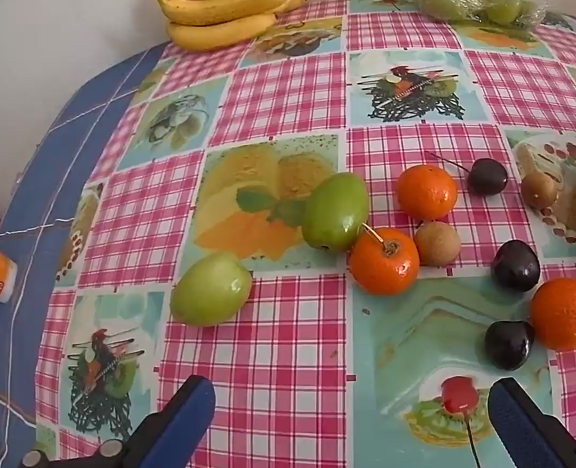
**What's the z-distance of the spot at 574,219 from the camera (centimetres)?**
Looks like 16 cm.

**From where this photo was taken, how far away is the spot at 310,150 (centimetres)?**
About 25 cm from the camera.

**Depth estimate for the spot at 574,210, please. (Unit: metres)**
Around 0.17 m.

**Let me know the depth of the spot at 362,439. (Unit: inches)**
I'd say 6 in.

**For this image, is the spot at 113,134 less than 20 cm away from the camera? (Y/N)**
N

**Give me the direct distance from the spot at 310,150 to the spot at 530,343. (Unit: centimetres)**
Roughly 20 cm in a straight line.

